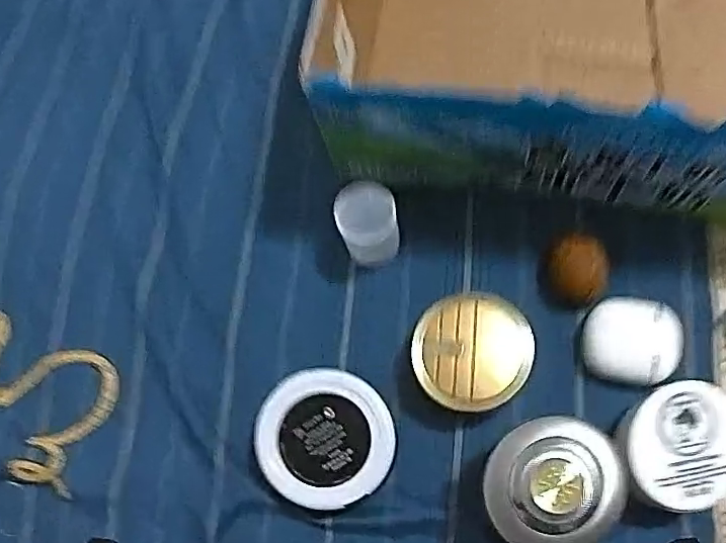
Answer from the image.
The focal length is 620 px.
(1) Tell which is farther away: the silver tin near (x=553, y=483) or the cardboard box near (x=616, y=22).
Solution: The cardboard box
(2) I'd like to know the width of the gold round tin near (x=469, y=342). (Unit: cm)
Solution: 6.3cm
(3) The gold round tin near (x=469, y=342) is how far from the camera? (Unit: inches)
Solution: 12.4in
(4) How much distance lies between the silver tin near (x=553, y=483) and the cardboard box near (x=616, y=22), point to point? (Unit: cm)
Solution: 31.9cm
